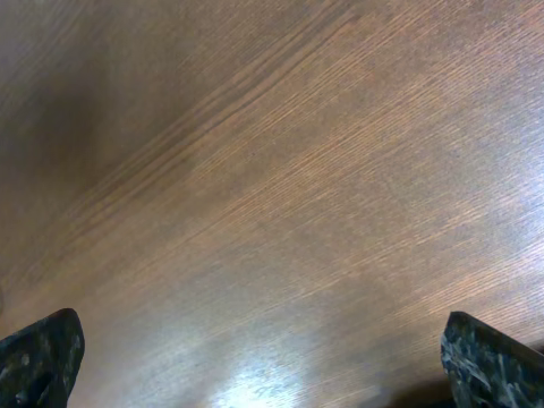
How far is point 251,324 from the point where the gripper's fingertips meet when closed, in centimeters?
30.4

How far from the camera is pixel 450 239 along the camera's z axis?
0.999ft

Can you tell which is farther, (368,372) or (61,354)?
(368,372)

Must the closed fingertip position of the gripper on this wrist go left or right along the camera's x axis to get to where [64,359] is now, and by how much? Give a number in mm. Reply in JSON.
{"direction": "left", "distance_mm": 47}

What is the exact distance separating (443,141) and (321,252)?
5.46 inches

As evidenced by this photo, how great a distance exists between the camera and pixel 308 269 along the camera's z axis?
34.9 centimetres

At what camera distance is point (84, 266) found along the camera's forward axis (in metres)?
0.437

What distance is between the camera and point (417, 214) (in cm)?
30.7

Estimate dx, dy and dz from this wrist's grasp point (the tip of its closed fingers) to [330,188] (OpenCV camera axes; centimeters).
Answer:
(5.3, -4.8, 22.9)

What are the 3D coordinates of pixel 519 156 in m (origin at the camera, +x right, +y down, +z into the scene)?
(0.184, -0.035, 0.276)

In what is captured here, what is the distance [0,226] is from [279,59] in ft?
1.376

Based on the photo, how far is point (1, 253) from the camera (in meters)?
0.478

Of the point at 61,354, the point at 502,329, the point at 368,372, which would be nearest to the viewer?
the point at 61,354

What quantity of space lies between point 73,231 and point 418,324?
387 millimetres

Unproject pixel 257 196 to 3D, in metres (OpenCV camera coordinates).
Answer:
(-0.013, -0.007, 0.347)

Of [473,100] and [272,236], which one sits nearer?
[473,100]

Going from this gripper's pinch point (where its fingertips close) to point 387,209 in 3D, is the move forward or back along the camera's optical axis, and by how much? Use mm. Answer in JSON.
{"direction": "forward", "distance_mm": 219}

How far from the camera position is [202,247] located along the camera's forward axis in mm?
379

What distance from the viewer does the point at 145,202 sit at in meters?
0.387

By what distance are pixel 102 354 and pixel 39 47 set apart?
0.370 metres

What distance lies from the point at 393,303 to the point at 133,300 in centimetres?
28.9

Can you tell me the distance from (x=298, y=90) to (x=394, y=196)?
0.396ft

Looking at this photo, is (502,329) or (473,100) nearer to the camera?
(473,100)

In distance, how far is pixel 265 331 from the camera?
381mm

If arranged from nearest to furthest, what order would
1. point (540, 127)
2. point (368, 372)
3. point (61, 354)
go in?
1. point (61, 354)
2. point (540, 127)
3. point (368, 372)

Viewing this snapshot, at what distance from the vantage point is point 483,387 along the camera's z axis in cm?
8.3

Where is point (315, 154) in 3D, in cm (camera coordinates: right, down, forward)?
(3.8, -4.3, 32.1)
